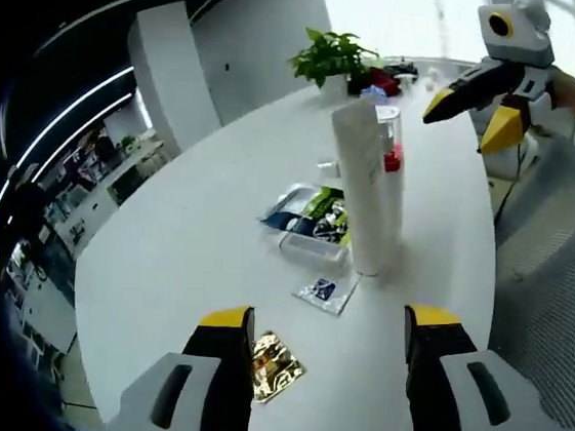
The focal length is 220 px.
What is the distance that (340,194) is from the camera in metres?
0.344

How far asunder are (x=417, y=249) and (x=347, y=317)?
0.119m

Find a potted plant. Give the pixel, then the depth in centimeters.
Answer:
[334, 57], 71.0 centimeters

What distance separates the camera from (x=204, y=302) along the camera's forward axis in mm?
268

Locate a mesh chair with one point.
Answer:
[563, 271]

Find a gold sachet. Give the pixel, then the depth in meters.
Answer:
[273, 365], 0.182 meters

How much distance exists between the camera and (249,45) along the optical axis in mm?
2138

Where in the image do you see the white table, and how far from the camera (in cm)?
(178, 261), 35.1 cm

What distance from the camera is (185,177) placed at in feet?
2.213

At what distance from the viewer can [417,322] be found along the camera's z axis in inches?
2.99

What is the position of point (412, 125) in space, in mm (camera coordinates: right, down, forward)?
(340, -255, 496)

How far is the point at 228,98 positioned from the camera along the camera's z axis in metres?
2.840

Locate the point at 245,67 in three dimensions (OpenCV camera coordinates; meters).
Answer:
(-0.647, -1.960, 2.388)

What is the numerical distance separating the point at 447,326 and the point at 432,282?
152 mm

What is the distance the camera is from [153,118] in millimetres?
2216

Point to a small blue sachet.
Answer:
(325, 290)

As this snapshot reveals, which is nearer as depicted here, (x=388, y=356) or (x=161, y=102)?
(x=388, y=356)

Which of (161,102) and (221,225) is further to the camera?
(161,102)

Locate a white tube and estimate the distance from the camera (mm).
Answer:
(361,194), 131 mm

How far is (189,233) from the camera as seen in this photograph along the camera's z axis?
15.91 inches

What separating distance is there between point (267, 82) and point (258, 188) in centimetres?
259.7

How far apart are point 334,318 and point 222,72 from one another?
3.359 m

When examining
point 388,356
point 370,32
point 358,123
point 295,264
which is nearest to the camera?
point 358,123
